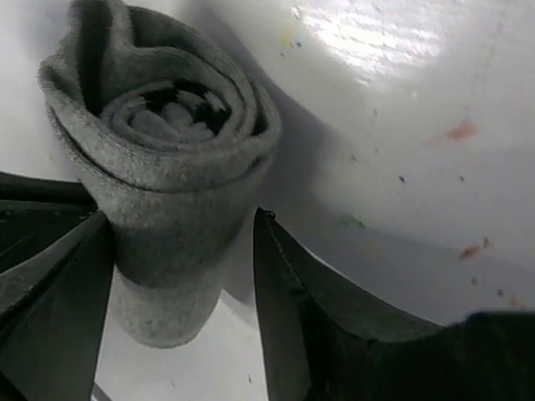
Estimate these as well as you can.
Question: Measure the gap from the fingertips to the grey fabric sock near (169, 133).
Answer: approximately 3.0 centimetres

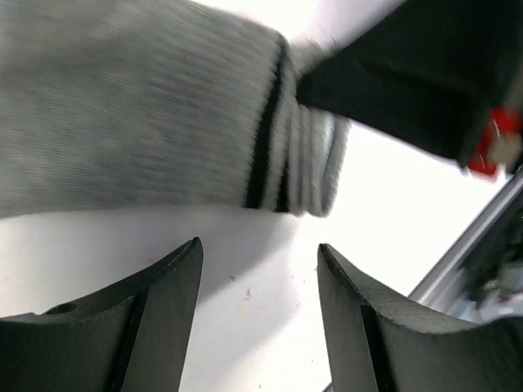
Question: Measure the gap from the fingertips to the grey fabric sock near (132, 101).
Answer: approximately 7.8 centimetres

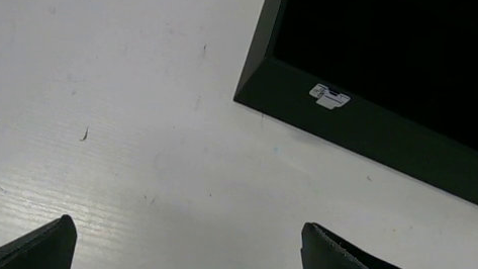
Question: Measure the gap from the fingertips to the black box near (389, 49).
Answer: approximately 34.2 centimetres

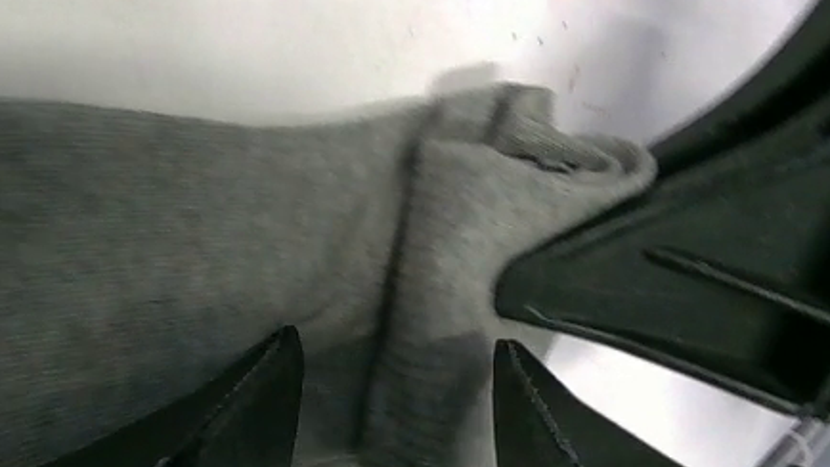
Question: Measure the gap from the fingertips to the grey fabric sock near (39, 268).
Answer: approximately 6.5 centimetres

